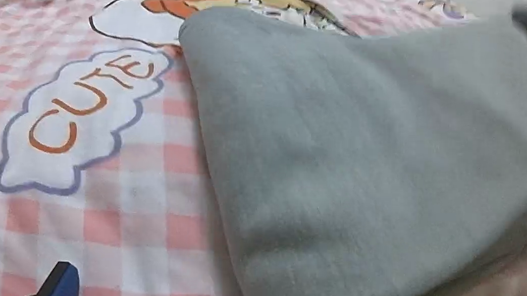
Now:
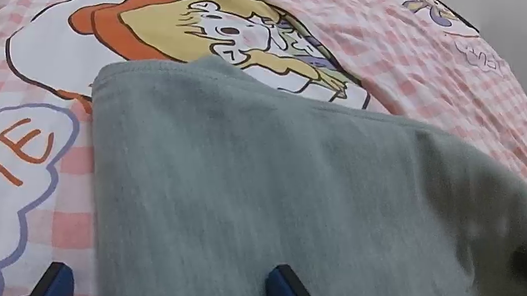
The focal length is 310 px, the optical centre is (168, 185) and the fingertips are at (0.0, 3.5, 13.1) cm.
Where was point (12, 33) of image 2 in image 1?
[90, 15]
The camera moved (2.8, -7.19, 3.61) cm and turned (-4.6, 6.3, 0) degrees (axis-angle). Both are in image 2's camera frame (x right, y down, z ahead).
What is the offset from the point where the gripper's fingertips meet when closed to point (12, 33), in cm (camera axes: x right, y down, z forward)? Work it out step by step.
In image 1: (90, 15)
Lens distortion: large, but it has little effect on this depth
Corrected for the turn = (90, 15) rotated by (4.6, -6.3, 0) degrees = (48, -26)
Parallax in y = -26 - 33 = -59 px
Pixels from centre = -26 - 185 = -211 px
Depth = (focal length · move down - pixels from centre · move ahead) / parallax = (310 · (-7.19) - (-211) · 3.61) / (-59) = (-2228.9 - (-761.71)) / (-59) = -1467.19 / (-59) = 24.9 cm
Right of the camera ≈ -15.2 cm
Down from the camera ≈ -14.9 cm
Offset = (right, down, depth) - fingertips = (-15.2, -14.9, 24.9) - (0.0, 3.5, 13.1) = (-15.2, -18.4, 11.8) cm
Between the fingers? no
